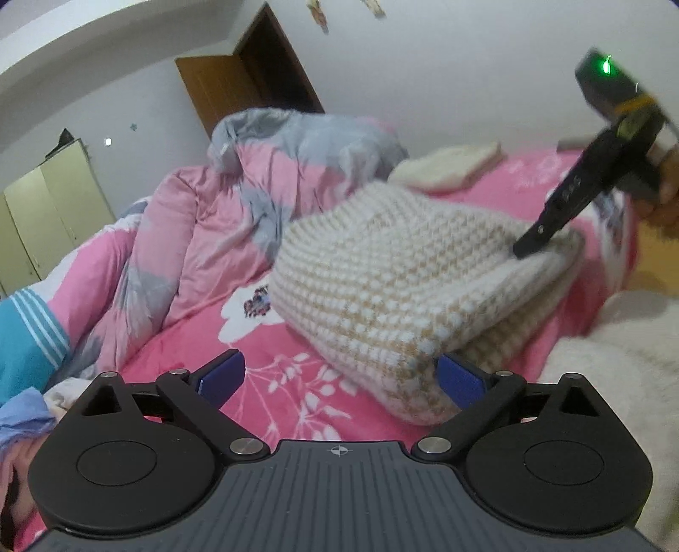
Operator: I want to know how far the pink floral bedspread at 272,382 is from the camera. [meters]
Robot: 0.311 meters
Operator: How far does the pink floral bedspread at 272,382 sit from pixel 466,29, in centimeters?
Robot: 159.9 centimeters
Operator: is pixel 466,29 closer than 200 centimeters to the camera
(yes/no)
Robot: Yes
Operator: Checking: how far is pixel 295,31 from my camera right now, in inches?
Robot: 66.6 inches
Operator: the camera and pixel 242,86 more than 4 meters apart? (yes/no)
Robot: No
